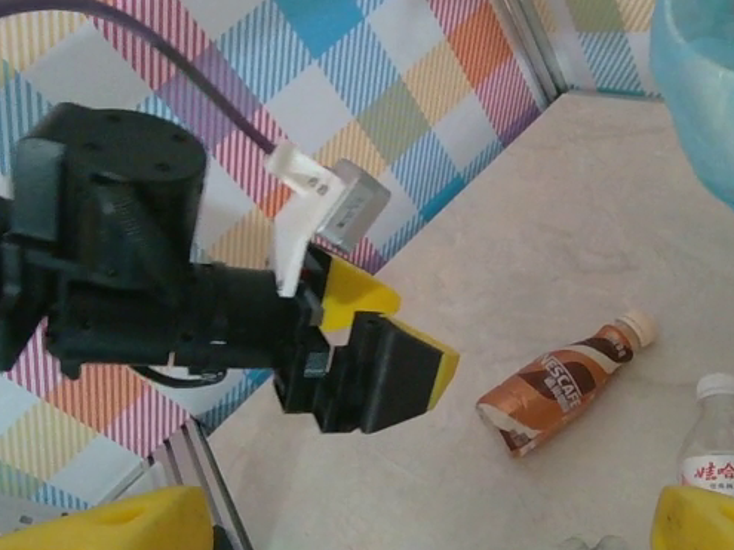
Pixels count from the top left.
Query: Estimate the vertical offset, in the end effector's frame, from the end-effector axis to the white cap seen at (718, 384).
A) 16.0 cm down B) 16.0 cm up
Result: A
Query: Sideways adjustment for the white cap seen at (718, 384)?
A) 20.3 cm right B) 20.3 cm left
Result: A
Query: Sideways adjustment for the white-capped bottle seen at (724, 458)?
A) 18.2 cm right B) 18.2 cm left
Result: A
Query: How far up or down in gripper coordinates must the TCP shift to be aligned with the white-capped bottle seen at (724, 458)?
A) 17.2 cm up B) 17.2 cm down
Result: B
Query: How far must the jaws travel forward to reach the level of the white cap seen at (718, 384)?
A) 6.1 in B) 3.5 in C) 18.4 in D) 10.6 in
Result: D
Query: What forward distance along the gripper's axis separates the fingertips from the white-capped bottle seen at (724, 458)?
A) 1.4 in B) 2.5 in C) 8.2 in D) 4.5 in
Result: C
